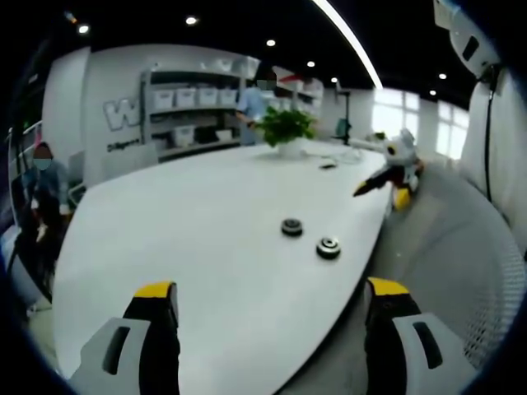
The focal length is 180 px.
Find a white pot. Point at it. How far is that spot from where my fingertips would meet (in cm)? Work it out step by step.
Where the fingertips would meet: at (272, 283), depth ≈ 11.6 cm
White pot: at (291, 150), depth ≈ 96.8 cm
Ahead = object depth - fingertip depth = 96.8 - 11.6 = 85.2 cm
Right of the fingertips ≈ 13.8 cm
Down from the fingertips ≈ -35.2 cm
Total distance = √(ahead² + right² + down²) = √(85.2² + 13.8² + (-35.2)²) = 93.2 cm
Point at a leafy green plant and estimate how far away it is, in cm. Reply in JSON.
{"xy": [282, 127], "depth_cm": 89.9}
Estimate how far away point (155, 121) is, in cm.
203.3
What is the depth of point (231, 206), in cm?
44.1
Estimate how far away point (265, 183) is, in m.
0.60
